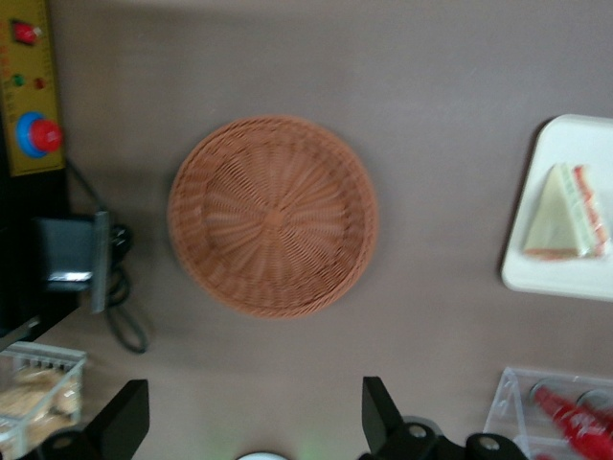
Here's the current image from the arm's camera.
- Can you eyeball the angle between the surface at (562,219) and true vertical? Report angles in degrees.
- 1°
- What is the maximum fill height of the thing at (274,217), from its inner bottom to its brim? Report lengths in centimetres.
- 4.5 cm
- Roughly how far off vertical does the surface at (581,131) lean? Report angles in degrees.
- 89°
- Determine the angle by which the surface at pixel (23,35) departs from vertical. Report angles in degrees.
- 2°
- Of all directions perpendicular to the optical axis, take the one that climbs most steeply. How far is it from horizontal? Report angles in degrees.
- 16°
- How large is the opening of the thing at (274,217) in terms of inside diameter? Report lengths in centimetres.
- 27.5 cm
